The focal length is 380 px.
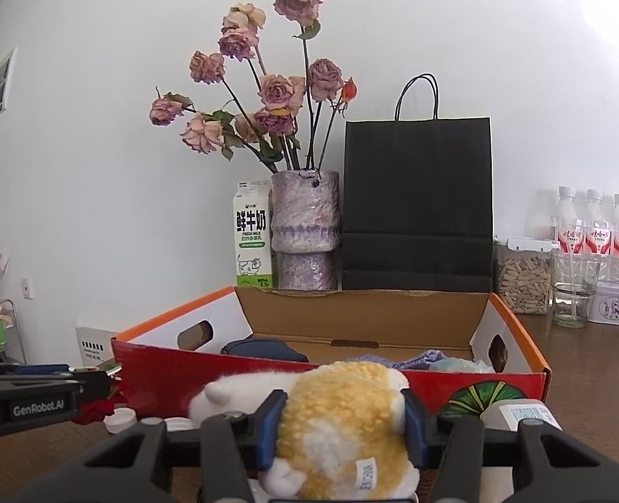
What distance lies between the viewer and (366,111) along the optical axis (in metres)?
0.73

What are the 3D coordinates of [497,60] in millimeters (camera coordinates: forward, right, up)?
(623, 362, 403)

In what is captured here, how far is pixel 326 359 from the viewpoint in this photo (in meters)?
0.42

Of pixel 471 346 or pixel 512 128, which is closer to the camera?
pixel 471 346

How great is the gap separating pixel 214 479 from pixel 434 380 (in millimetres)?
173

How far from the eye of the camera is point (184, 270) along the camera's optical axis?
3.063 feet

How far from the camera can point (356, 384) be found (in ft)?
0.39

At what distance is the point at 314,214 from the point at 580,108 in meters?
0.58

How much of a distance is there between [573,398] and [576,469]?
1.020ft

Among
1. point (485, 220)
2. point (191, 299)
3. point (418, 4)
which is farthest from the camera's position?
point (191, 299)

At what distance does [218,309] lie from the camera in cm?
44.8

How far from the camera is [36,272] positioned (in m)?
1.23

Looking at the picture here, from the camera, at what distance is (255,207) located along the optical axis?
73.6 cm

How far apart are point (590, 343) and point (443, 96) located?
1.723 feet

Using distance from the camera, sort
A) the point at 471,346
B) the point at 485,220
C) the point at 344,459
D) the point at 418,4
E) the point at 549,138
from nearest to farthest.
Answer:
the point at 344,459, the point at 471,346, the point at 485,220, the point at 549,138, the point at 418,4

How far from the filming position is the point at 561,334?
448mm

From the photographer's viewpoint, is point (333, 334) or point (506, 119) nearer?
point (333, 334)

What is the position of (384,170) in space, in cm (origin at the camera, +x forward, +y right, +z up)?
(63.3, 12.7, 14.2)

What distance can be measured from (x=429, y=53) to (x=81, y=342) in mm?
1365

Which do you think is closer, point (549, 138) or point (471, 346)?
point (471, 346)

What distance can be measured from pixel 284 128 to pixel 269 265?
0.892 ft

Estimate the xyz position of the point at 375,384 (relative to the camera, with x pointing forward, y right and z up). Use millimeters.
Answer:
(119, 22, -44)

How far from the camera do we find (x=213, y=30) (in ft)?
2.75
